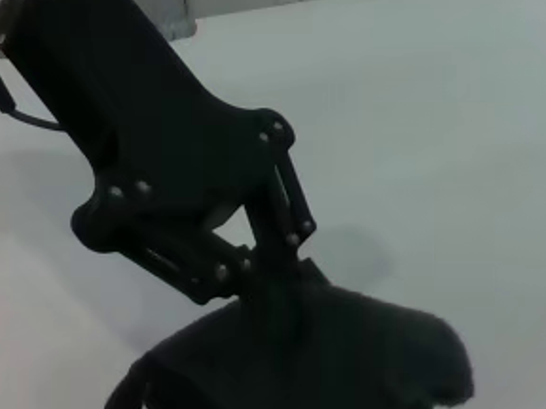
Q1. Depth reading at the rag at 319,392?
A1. 399 millimetres.

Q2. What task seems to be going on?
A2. gripping a dark, soft-looking item

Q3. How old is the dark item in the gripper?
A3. I can't tell its age from a photo.

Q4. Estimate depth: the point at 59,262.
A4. 559 millimetres.

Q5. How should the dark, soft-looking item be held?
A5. Pinch it firmly enough that it doesn't slip, and move it slowly so it doesn't snag.

